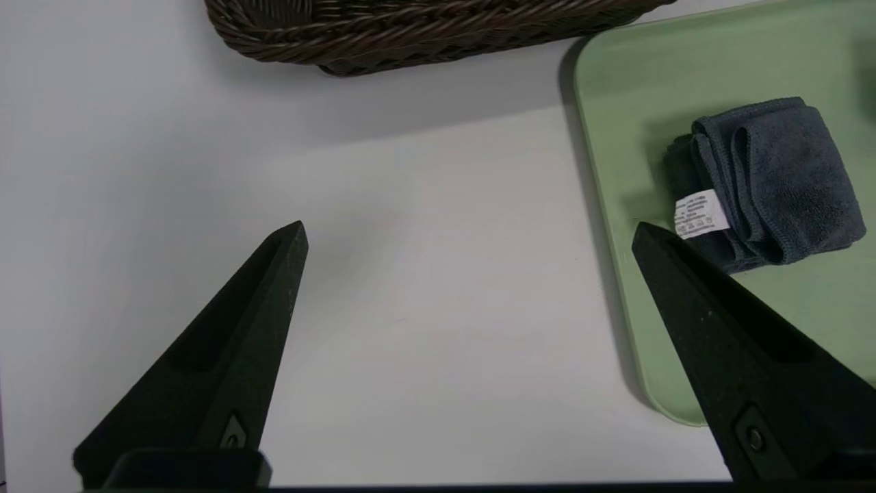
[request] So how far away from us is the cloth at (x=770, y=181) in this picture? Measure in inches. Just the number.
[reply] 10.2
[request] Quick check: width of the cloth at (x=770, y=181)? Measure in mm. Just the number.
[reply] 101
